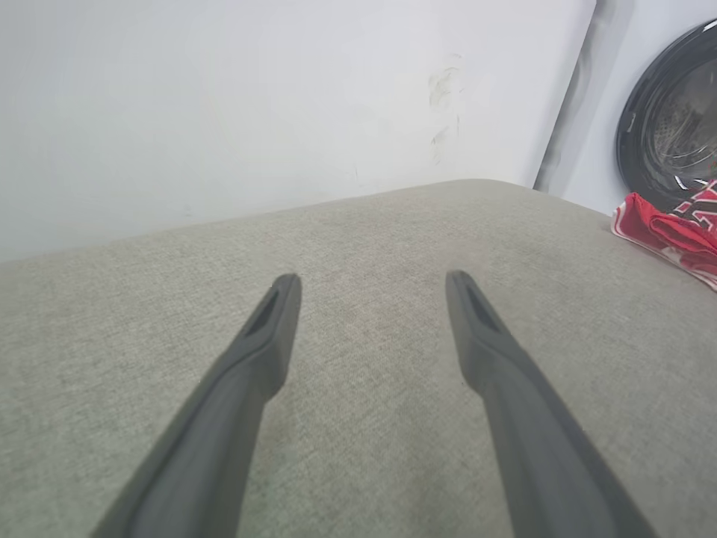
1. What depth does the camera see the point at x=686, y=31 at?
70 centimetres
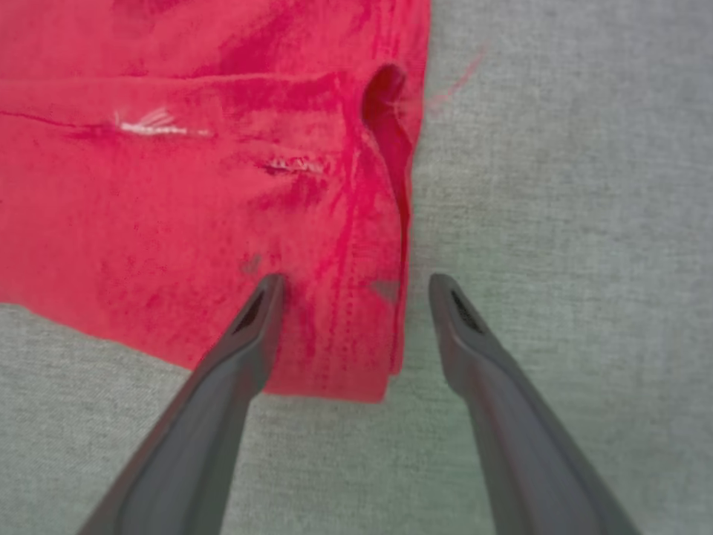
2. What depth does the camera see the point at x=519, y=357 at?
11 centimetres
